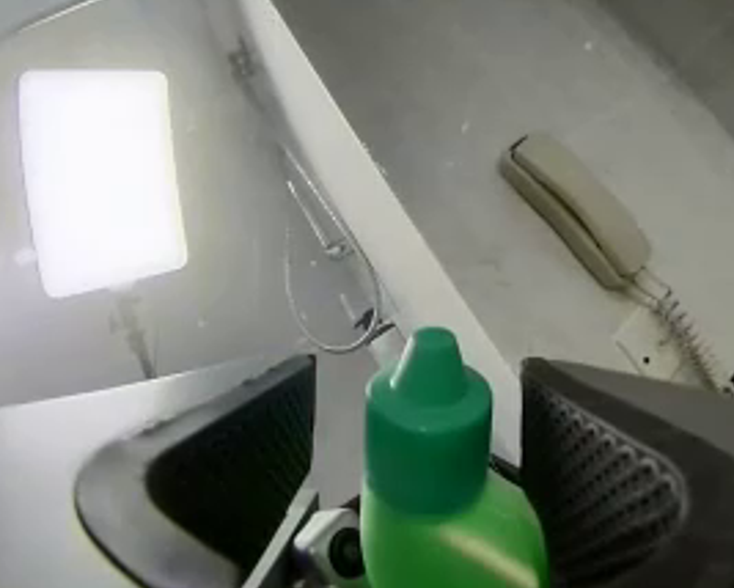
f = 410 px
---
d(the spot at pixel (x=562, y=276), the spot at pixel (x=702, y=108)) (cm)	44.6
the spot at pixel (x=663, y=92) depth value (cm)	53.3
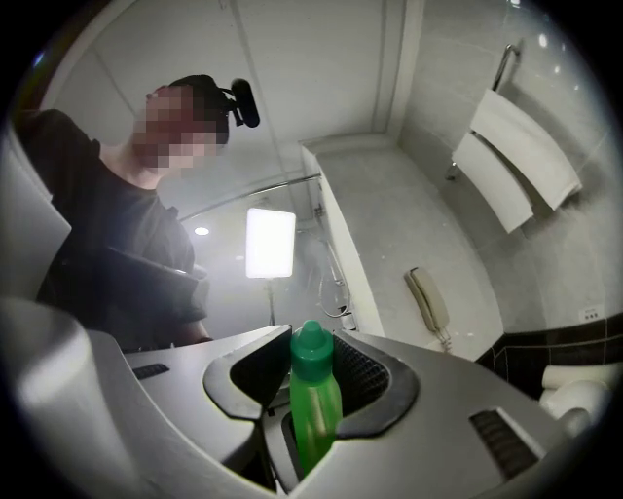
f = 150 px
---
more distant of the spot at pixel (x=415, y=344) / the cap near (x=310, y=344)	spot at pixel (x=415, y=344)
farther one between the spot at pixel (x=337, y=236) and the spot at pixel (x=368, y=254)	spot at pixel (x=337, y=236)
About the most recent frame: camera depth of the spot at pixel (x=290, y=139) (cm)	73.0
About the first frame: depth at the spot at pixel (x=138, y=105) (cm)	70.2
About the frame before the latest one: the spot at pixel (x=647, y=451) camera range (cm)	4.9
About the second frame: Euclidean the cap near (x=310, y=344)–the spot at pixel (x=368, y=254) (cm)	49.5
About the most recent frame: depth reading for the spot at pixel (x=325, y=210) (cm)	94.9
